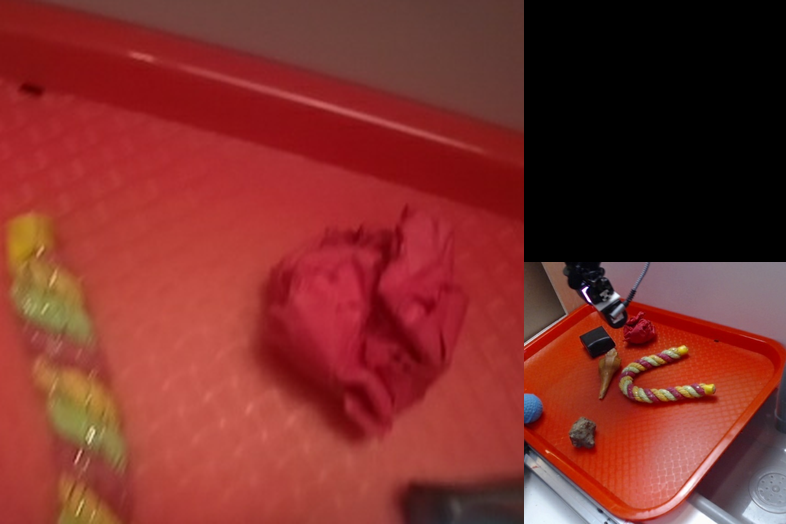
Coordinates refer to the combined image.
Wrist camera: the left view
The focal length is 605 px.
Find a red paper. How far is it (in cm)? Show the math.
Location: (371, 318)
Edges: (304, 382), (445, 227)
Size in pixels = √((445 − 304)² + (382 − 227)²) = 210 px
Actual size ≈ 5.1 cm
Distance = focal length × actual size ÷ size in pixels = 605 × 5.1 ÷ 210 = 14.7 cm
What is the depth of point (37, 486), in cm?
16.0
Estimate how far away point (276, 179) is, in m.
0.184
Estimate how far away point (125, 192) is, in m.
0.181
